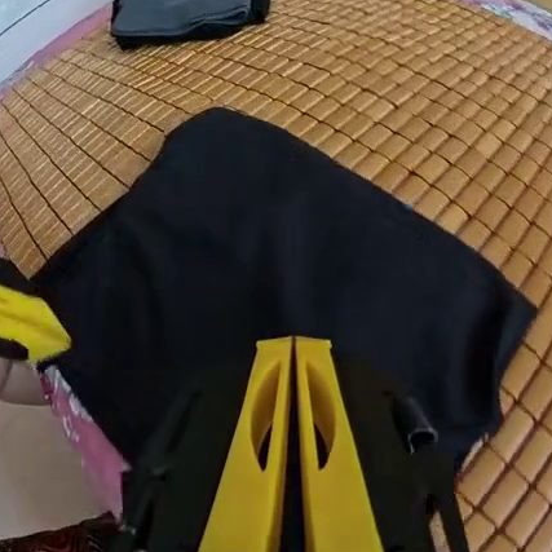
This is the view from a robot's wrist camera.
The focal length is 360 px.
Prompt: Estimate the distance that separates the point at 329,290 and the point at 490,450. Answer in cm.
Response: 17.7 centimeters

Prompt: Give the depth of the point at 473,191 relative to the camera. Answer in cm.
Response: 33.2 centimeters

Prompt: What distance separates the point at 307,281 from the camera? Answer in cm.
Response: 28.8 centimeters

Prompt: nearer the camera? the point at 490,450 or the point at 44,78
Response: the point at 490,450

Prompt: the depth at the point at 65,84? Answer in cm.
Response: 61.5 centimeters

